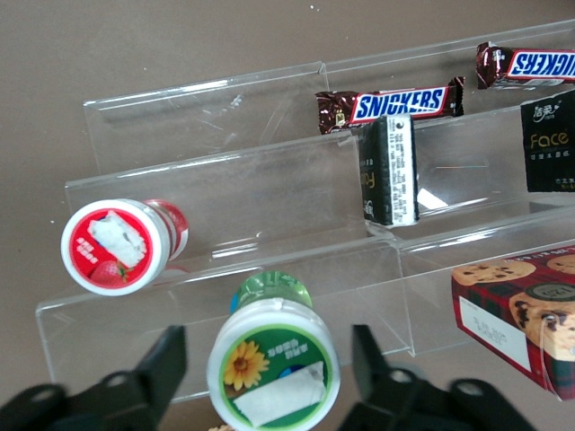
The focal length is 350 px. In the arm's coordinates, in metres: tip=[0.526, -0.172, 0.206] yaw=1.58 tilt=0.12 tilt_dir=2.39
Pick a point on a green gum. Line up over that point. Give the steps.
Green gum: pixel (271, 364)
Spot straight below the gripper: (270, 334)
Error right in the picture ≈ 0.000 m
Error up in the picture ≈ -0.004 m
Picture right, in the arm's axes = (cos(yaw), sin(yaw)) = (cos(1.58), sin(1.58)) = (-0.009, 1.000)
Picture up, in the arm's axes = (-sin(yaw), cos(yaw)) = (-1.000, -0.009)
Move = error right * picture right + error up * picture up = 0.000 * (-0.009, 1.000) + (-0.004) * (-1.000, -0.009) = (0.004, 0.000) m
Goal = tip + move = (0.526, -0.172) + (0.004, 0.000) = (0.530, -0.172) m
Length of the move = sqrt(0.004^2 + 0.000^2) = 0.004 m
Lined up to begin with (within 0.02 m)? 0.004 < 0.02, so yes
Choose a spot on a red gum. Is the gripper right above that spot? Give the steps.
Red gum: pixel (121, 245)
Spot straight below the gripper: (270, 334)
Error right in the picture ≈ -0.081 m
Error up in the picture ≈ 0.038 m
Picture right, in the arm's axes = (cos(yaw), sin(yaw)) = (cos(1.58), sin(1.58)) = (-0.009, 1.000)
Picture up, in the arm's axes = (-sin(yaw), cos(yaw)) = (-1.000, -0.009)
Move = error right * picture right + error up * picture up = -0.081 * (-0.009, 1.000) + 0.038 * (-1.000, -0.009) = (-0.037, -0.081) m
Goal = tip + move = (0.526, -0.172) + (-0.037, -0.081) = (0.489, -0.253) m
Length of the move = sqrt((-0.037)^2 + (-0.081)^2) = 0.089 m
Lined up (within 0.02 m)? 0.089 >= 0.02, so no
